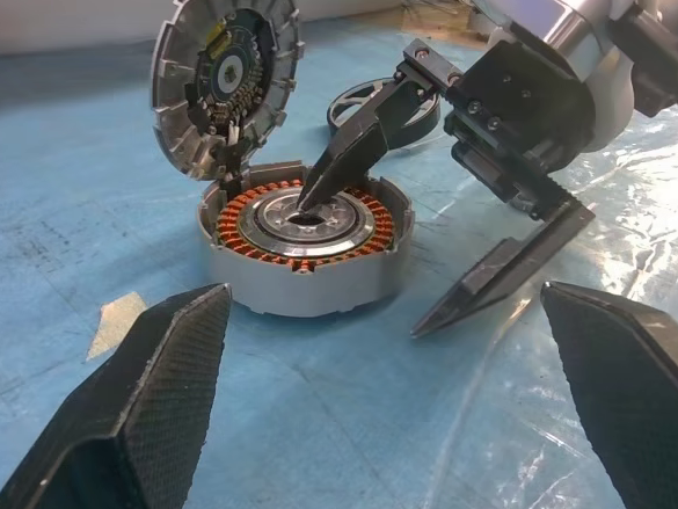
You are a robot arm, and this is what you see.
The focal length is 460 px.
In this photo, of the spot at pixel x=661, y=300 and the spot at pixel x=60, y=351, the one closer to the camera is the spot at pixel x=60, y=351.
Measured in 3D, the distance from the motor housing at pixel x=303, y=246 to the spot at pixel x=60, y=351 is 10.0 cm.
The camera's distance to the motor housing at pixel x=303, y=246 comes out to 17.9 cm.
The depth at the spot at pixel x=614, y=455 is 7.7 cm.
From where the picture was taken, the spot at pixel x=373, y=336 is about 18.0 cm away.
Checking the spot at pixel x=632, y=255 against the spot at pixel x=443, y=93, the one with less depth is the spot at pixel x=443, y=93.
